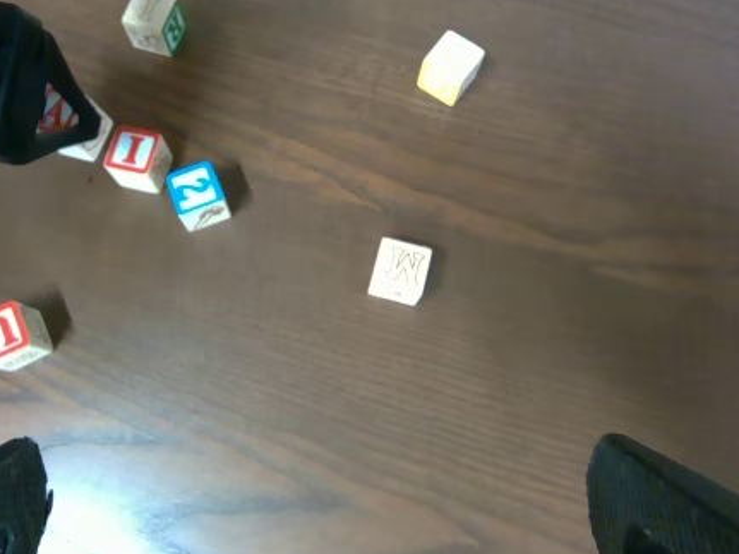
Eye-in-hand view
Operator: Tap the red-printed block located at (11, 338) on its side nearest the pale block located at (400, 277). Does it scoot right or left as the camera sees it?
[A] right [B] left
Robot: [B]
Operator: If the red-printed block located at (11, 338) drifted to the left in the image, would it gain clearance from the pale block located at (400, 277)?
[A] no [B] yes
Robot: [B]
